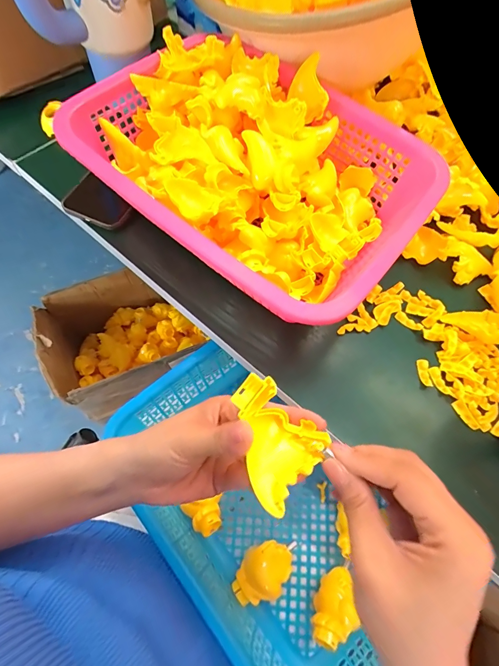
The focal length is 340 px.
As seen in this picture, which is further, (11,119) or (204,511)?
(11,119)

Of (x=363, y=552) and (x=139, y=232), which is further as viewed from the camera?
(x=139, y=232)

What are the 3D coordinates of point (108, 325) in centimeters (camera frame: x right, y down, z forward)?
(-40.8, -2.1, 99.2)

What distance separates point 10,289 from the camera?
1289 millimetres

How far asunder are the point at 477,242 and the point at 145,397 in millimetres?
430

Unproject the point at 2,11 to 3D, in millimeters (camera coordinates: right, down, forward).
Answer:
(-326, -424, 452)

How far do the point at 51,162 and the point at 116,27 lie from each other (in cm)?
18.9

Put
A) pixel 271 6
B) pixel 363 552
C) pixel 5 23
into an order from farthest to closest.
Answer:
pixel 5 23 > pixel 271 6 > pixel 363 552

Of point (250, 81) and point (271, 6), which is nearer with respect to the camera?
point (250, 81)

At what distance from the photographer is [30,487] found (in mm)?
268

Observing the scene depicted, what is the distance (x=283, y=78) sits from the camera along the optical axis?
408 millimetres

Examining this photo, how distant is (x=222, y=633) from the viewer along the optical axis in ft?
1.02

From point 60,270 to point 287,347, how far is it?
119.6 cm

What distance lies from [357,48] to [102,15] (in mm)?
339

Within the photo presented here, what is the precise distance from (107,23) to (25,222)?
117.5 cm

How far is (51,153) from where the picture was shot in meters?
0.48

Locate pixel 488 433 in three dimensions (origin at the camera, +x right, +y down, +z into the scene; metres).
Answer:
(0.228, 0.095, 0.327)

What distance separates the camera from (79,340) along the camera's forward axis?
3.310 feet

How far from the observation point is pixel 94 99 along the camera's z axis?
359mm

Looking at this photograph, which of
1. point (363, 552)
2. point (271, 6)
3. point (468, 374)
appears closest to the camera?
point (363, 552)

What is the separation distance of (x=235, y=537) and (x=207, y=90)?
0.50 metres

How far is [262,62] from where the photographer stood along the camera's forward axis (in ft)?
1.32

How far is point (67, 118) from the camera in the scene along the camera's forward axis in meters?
0.34
